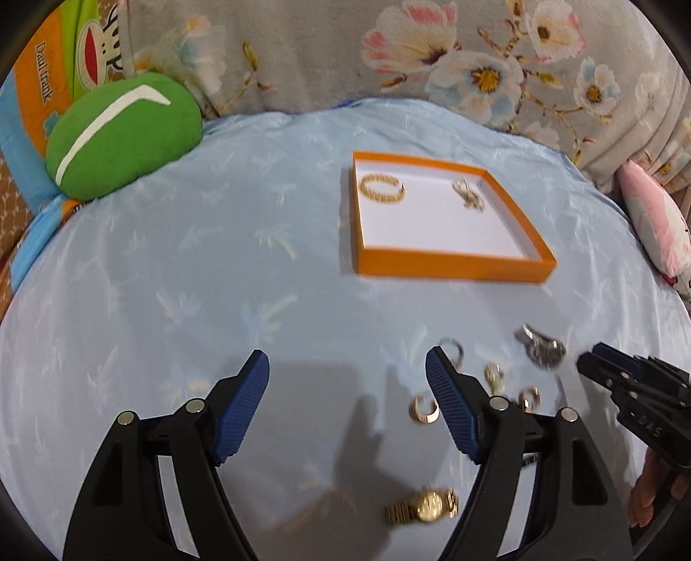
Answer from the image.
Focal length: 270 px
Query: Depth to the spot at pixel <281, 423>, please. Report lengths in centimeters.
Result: It's 13.6 cm away.
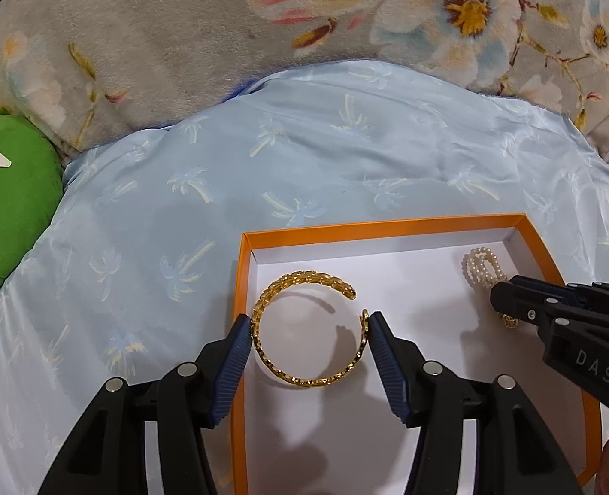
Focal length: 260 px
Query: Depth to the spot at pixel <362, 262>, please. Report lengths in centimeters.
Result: It's 16.8 cm away.
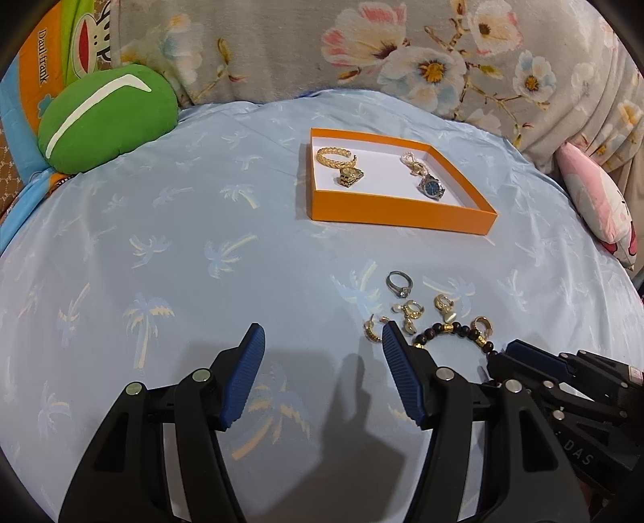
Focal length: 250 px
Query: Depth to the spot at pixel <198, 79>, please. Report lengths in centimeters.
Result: It's 40.8 cm away.
